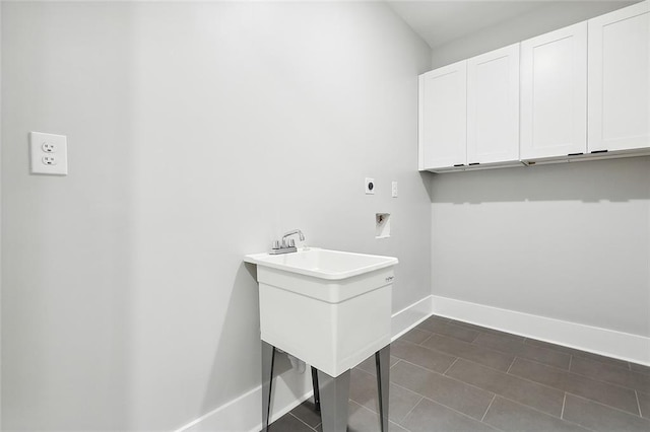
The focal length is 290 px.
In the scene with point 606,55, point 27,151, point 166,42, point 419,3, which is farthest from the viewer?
point 419,3

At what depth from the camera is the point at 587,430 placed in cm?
135

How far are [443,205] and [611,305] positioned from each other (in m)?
1.43

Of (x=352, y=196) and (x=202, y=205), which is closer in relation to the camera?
(x=202, y=205)

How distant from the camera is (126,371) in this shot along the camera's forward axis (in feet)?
3.35

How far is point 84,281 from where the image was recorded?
935mm

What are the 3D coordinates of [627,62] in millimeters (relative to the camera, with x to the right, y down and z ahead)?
(1915, -975, 1809)

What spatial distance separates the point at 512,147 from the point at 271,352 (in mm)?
2259

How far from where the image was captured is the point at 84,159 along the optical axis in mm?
929

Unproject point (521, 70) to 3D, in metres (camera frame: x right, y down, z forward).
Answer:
(1.51, -1.12, 2.20)

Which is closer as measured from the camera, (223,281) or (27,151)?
(27,151)

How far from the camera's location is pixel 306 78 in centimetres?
166

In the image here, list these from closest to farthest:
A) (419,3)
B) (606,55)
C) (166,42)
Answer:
(166,42) < (606,55) < (419,3)

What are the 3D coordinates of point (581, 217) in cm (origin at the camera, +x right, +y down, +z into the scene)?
(197, 1, 220)

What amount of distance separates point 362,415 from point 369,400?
13 centimetres

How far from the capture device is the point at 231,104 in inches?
52.0

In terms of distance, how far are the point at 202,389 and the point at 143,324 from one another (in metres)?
0.41

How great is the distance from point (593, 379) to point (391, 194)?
68.3 inches

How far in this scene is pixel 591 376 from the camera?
5.86 ft

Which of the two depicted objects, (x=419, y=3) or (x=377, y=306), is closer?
(x=377, y=306)

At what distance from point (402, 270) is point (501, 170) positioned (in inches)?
49.2

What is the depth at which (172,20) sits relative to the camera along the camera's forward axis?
1.13 m

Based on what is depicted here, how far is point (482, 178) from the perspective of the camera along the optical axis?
2645 millimetres
